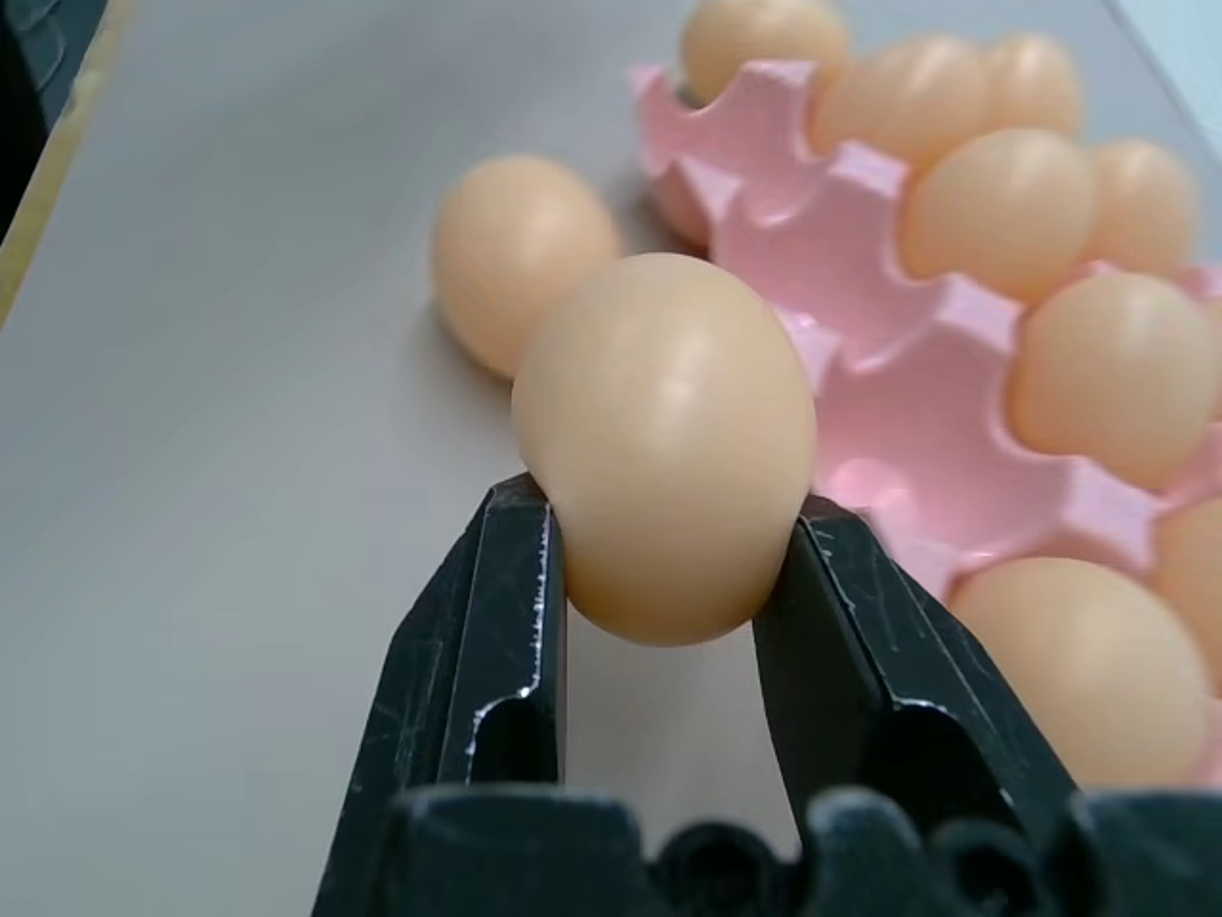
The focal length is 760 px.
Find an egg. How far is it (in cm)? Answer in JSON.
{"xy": [663, 402], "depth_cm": 7.8}
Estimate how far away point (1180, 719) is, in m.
0.106
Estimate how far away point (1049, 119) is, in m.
0.202
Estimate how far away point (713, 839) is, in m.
0.054
